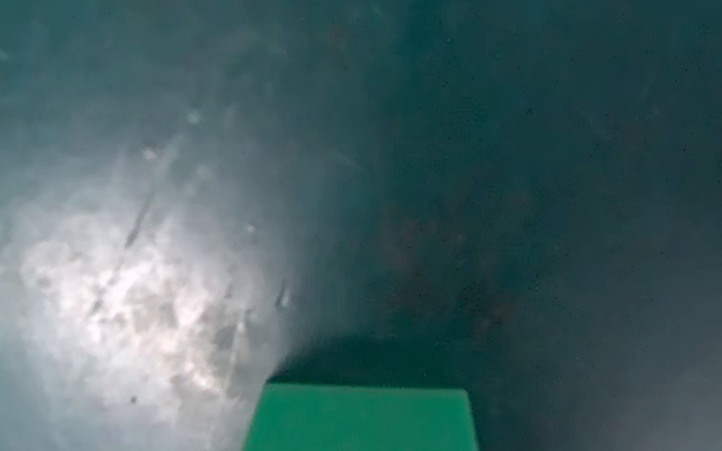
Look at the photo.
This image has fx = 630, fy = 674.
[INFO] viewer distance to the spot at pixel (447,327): 9.8 centimeters
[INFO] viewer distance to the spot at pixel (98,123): 9.1 centimeters
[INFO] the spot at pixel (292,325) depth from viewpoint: 9.8 centimeters
